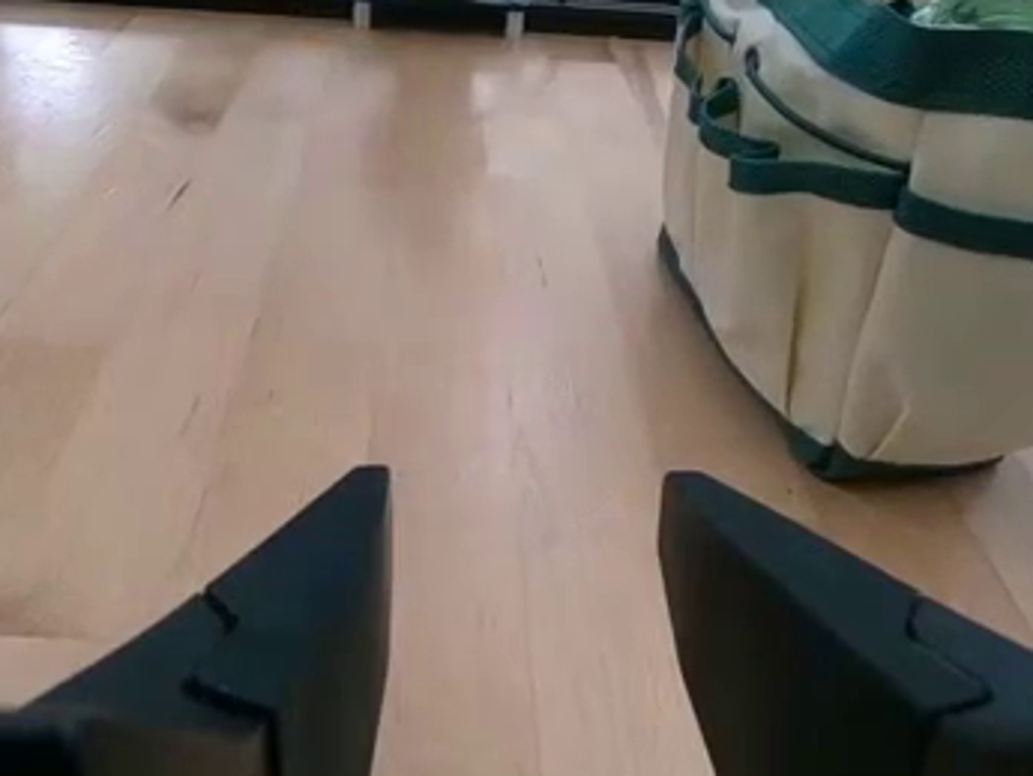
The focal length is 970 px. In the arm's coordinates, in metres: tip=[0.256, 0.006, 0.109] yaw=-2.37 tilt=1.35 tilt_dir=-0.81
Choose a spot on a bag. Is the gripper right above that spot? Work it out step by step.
Bag: pixel (941, 214)
Spot straight below the gripper: below the picture
Error right in the picture ~ 0.115 m
Error up in the picture ~ 0.143 m
Picture right, in the arm's axes = (cos(yaw), sin(yaw)) = (cos(-2.37), sin(-2.37)) = (-0.717, -0.697)
Picture up, in the arm's axes = (-sin(yaw), cos(yaw)) = (0.697, -0.717)
Move = error right * picture right + error up * picture up = 0.115 * (-0.717, -0.697) + 0.143 * (0.697, -0.717) = (0.017, -0.183) m
New position = tip + move = (0.256, 0.006) + (0.017, -0.183) = (0.273, -0.177) m
Length of the move = sqrt(0.017**2 + (-0.183)**2) = 0.184 m
Lined up (within 0.02 m)? 0.184 >= 0.02, so no
